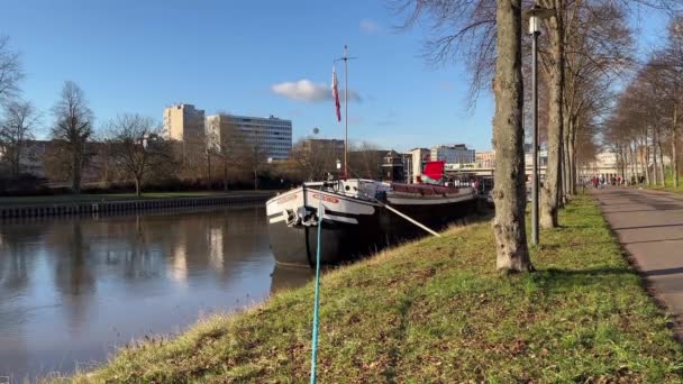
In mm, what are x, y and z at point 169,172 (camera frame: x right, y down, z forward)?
(-22473, -2562, 79125)

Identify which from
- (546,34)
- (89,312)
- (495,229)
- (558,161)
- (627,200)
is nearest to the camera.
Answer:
(495,229)

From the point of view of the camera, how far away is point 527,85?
28141mm

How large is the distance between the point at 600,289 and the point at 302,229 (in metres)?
11.8

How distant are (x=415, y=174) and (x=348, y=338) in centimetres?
3327

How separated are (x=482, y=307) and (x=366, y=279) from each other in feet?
11.0

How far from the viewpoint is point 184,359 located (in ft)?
20.1

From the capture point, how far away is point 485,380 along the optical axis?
4.68 metres

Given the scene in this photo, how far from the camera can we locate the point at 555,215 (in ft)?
52.0

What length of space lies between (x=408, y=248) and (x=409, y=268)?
5.34m

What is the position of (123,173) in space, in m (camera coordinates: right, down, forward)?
(-27.35, -2.32, 76.00)

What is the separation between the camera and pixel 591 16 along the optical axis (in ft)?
66.0

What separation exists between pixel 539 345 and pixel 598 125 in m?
44.9

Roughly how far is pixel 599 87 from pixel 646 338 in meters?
33.3

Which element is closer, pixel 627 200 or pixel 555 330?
pixel 555 330

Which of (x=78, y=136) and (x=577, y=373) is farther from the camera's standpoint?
(x=78, y=136)

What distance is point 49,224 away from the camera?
137 ft

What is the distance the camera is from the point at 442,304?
23.6ft

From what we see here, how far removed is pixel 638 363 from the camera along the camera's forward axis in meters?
4.77

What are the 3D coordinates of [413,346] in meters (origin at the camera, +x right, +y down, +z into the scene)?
(0.68, 1.45, 5.68)

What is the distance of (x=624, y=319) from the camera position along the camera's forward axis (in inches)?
241

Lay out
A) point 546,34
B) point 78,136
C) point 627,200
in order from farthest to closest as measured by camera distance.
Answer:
point 78,136, point 627,200, point 546,34
